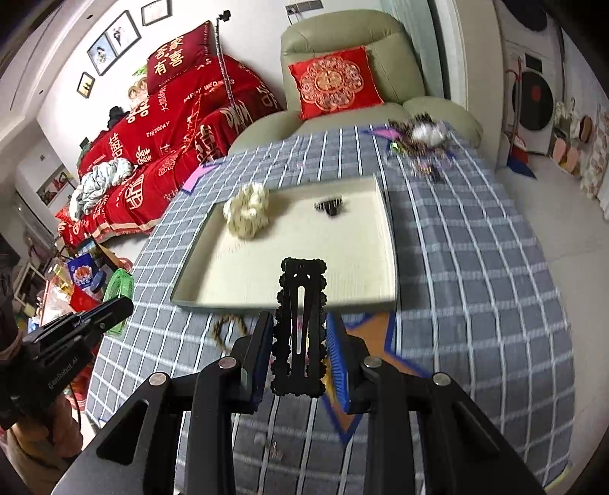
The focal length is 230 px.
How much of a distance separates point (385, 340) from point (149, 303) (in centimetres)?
37.8

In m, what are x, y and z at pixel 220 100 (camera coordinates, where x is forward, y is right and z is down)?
(0.978, -0.408, -0.842)

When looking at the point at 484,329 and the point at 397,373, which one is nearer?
the point at 397,373

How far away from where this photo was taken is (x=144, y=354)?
28.7cm

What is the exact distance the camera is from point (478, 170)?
12.29 inches

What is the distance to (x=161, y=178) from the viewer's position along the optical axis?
1.170 meters

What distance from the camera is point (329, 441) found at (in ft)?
0.548

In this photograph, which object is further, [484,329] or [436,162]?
[436,162]

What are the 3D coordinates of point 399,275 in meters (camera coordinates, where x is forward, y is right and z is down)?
(0.251, 0.116, 0.017)

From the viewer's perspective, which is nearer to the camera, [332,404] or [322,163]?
[332,404]

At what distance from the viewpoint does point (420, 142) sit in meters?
0.371

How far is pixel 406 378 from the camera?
0.239ft

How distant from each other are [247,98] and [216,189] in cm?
104.9

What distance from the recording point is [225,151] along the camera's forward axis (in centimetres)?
98.3

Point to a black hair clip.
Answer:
(303,316)

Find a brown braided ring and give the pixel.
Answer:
(225, 331)

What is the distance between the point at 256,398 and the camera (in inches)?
2.72

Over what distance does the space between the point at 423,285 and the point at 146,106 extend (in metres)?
2.206

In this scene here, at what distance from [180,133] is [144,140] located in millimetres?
452
